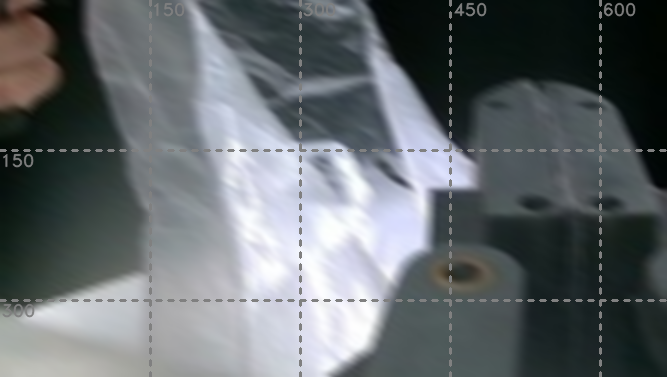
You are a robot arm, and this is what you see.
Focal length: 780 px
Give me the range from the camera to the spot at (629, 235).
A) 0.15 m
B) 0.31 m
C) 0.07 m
C
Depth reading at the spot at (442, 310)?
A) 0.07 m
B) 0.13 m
A
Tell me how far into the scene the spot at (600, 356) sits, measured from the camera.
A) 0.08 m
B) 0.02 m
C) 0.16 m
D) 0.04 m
A
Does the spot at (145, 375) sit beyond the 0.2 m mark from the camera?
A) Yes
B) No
A
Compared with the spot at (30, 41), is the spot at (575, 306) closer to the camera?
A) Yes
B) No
A
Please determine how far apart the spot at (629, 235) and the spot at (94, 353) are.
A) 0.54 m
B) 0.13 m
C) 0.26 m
A
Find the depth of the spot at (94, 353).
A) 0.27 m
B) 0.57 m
B
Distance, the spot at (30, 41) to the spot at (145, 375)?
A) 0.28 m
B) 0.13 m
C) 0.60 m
A
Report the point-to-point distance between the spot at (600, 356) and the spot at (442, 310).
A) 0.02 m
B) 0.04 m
A
